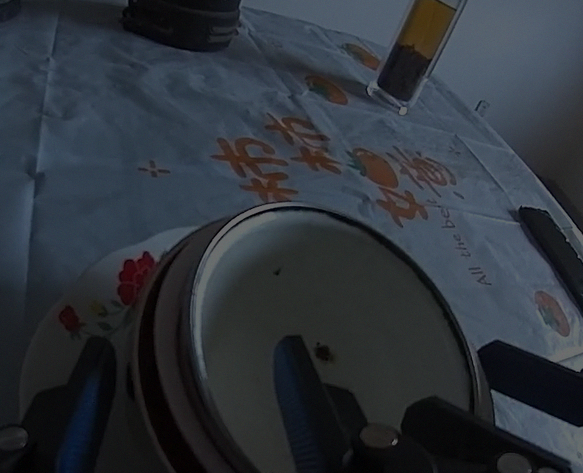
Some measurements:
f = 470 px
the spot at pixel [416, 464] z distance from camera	0.075 metres
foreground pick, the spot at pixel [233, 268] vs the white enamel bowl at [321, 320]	the spot at pixel [233, 268]
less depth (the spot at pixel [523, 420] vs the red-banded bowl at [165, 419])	the red-banded bowl at [165, 419]
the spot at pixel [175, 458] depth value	0.094 metres
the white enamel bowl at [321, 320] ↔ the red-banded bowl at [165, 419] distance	0.092 metres
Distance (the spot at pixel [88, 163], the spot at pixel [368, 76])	0.476 metres
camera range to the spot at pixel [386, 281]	0.177 metres
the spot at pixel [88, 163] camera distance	0.275 metres
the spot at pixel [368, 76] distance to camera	0.641 metres
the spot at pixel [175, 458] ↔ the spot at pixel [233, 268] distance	0.066 metres
